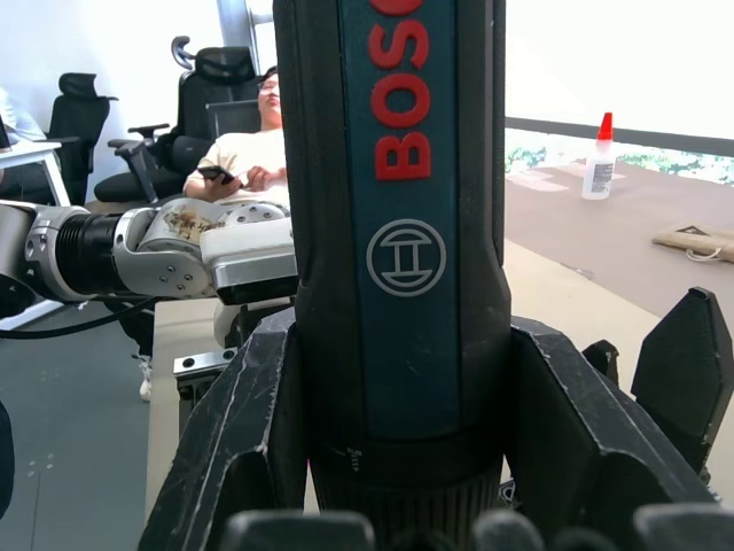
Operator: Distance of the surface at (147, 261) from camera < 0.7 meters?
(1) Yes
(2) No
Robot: (1) Yes
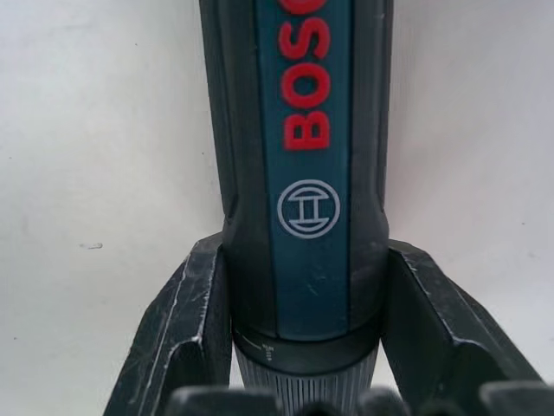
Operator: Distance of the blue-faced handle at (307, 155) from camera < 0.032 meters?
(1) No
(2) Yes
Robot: (1) No
